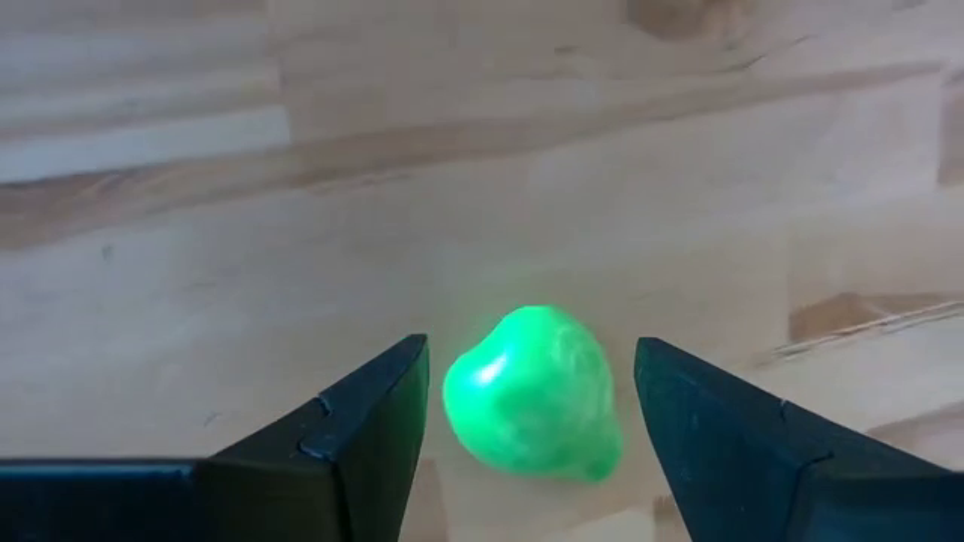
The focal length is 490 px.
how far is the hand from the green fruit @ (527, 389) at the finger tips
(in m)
It measures 0.018 m.
